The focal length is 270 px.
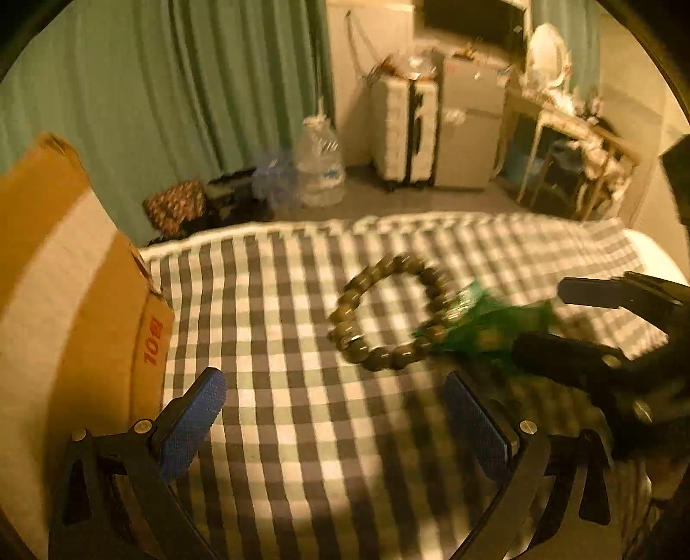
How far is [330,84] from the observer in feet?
3.95

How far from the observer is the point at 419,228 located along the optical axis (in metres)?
0.19

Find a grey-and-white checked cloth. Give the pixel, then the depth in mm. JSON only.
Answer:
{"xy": [280, 302], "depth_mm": 158}

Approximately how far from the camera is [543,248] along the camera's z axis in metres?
0.17

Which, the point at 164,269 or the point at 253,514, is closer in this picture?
the point at 253,514

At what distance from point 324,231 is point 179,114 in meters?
1.68

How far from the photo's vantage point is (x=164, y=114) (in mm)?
993

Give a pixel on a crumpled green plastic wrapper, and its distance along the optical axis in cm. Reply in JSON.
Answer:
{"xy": [483, 323], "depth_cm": 11.9}

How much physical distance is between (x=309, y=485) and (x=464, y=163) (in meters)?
1.58

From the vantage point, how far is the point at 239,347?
141 millimetres

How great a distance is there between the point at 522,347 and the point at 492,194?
169.7 centimetres

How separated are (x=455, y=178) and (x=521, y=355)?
5.031 feet

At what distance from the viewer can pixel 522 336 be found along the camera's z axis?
0.09 metres

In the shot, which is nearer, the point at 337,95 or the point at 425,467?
the point at 425,467

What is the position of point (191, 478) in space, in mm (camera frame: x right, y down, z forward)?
(-71, 92, 95)

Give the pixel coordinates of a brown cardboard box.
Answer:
[65, 280]

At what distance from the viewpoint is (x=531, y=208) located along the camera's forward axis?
49.51 inches

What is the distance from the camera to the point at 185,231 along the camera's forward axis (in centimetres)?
104.7

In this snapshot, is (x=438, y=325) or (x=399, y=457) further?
(x=438, y=325)

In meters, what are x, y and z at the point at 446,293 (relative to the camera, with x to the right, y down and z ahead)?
(0.070, -0.001, 0.155)
